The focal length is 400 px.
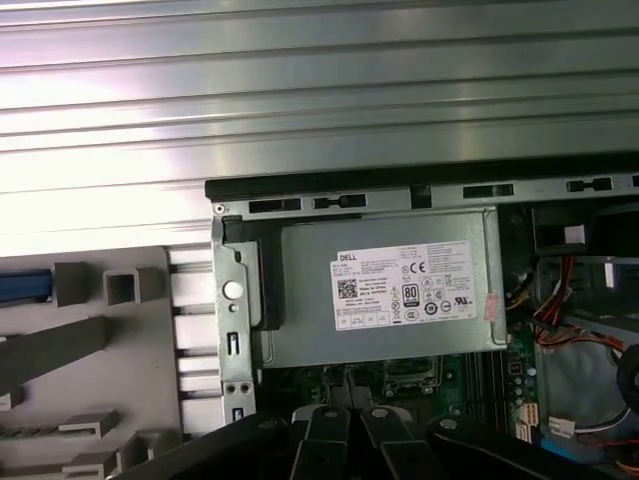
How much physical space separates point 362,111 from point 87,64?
0.266m

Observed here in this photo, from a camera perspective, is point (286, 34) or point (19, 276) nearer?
point (19, 276)

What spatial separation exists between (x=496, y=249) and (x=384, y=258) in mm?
61

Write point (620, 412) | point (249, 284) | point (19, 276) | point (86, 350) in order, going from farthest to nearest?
point (620, 412) > point (86, 350) > point (19, 276) > point (249, 284)

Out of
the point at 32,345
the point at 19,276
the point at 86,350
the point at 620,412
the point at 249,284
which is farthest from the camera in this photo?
the point at 620,412

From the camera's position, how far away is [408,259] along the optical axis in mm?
214

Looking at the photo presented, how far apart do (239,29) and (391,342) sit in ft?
1.065

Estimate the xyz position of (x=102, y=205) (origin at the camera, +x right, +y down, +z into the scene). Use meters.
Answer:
(-0.204, -0.037, 0.370)

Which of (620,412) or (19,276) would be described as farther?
(620,412)

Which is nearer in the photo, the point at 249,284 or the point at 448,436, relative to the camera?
the point at 448,436

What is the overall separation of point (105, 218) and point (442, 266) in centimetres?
31.2

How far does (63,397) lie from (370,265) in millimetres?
328

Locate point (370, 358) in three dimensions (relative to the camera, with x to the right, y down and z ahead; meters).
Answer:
(0.028, 0.061, 0.213)

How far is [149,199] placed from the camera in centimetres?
37.0

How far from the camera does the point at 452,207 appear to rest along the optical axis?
0.207 meters

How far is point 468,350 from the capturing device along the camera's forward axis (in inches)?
8.41

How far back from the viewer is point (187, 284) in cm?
36.9

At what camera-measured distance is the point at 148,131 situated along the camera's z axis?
37.1 cm

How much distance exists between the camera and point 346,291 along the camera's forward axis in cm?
21.3

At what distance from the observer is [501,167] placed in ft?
0.676

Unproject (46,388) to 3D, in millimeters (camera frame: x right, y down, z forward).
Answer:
(-251, 132, 359)

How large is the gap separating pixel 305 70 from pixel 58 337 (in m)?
0.309

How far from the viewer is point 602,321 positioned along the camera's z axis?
11.57 inches
